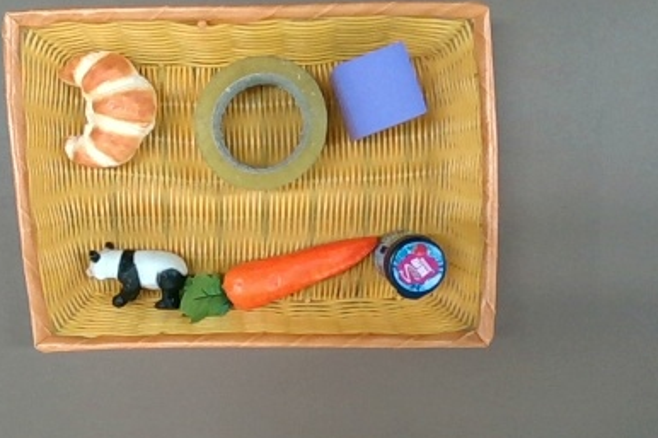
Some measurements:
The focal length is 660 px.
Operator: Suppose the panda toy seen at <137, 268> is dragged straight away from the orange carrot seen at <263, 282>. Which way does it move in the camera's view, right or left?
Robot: Left
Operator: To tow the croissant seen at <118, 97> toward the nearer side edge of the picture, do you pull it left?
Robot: Yes
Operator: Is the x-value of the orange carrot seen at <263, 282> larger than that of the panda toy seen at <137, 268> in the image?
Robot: Yes
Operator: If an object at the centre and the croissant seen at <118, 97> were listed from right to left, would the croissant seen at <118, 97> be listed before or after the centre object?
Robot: After
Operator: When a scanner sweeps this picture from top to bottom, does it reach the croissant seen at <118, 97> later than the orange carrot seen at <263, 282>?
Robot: No
